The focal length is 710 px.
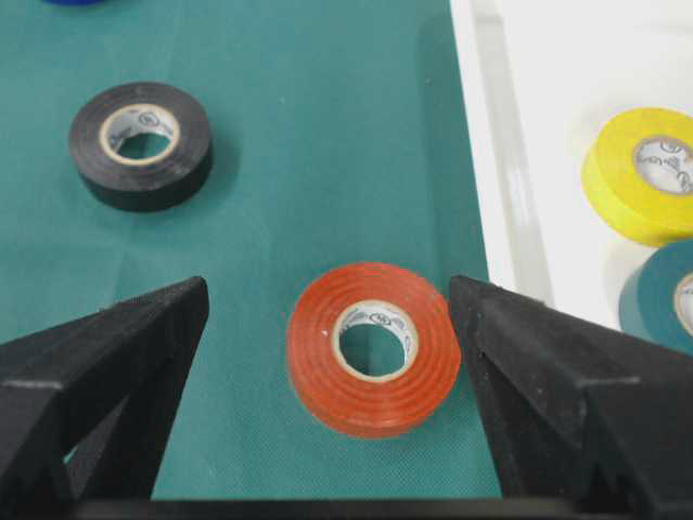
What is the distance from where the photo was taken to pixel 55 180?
0.339m

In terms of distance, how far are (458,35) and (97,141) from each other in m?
0.182

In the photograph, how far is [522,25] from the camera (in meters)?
0.411

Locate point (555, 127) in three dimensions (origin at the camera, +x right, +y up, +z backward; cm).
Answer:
(11.1, 7.1, -37.7)

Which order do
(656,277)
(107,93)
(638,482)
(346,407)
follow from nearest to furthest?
(638,482)
(346,407)
(656,277)
(107,93)

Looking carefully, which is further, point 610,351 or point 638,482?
point 610,351

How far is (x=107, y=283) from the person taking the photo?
1.032 feet

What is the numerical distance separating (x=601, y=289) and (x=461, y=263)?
0.066 meters

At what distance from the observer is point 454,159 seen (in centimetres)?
36.3

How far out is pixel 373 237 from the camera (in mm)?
337

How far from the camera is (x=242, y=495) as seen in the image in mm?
275

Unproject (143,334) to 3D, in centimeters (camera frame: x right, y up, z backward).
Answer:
(-3.3, -1.2, -11.6)

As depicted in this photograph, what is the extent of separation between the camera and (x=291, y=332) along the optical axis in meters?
0.291

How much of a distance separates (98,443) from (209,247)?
0.211 metres

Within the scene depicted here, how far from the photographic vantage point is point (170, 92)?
34.7cm

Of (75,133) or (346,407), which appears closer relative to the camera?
(346,407)

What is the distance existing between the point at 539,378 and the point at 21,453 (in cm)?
6.9

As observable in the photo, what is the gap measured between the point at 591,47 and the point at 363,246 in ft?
0.628

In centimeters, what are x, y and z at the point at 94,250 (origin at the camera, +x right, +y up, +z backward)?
(-11.5, 0.4, -32.2)

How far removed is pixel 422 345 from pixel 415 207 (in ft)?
0.268

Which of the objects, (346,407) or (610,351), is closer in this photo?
(610,351)

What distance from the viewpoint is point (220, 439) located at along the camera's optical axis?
0.935ft

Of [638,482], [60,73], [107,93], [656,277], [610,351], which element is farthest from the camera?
[60,73]
